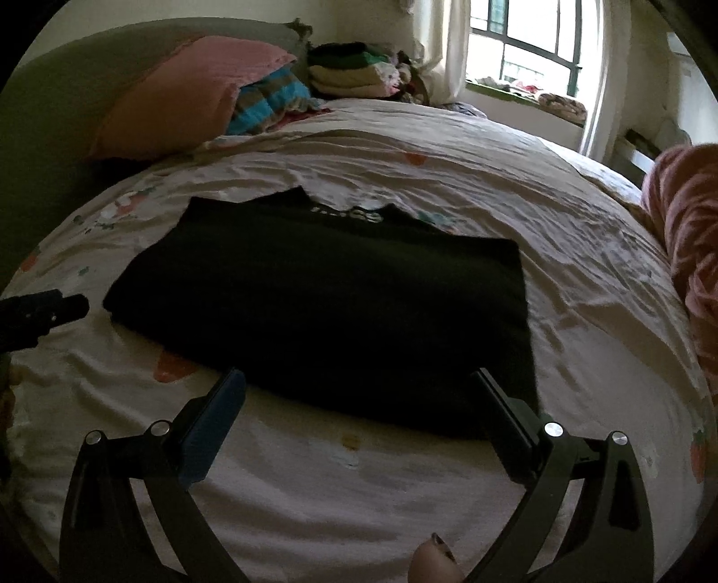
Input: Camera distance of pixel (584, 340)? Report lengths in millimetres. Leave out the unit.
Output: 205
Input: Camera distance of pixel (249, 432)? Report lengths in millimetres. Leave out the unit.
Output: 153
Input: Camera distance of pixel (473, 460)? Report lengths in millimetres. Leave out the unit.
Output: 142
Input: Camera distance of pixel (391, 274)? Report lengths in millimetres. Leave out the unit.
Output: 251
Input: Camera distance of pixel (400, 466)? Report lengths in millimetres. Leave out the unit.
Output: 144
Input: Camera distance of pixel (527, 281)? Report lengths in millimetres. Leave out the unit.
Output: 267
